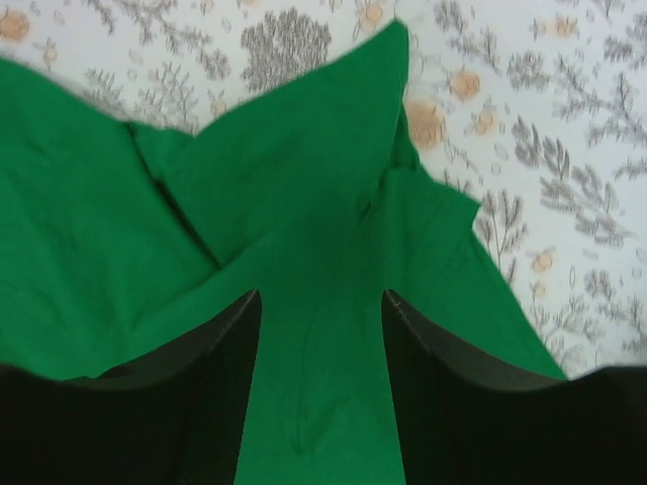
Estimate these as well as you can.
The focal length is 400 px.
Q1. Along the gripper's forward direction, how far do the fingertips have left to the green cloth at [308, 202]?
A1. ~98mm

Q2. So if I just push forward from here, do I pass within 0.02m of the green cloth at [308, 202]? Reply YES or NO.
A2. NO

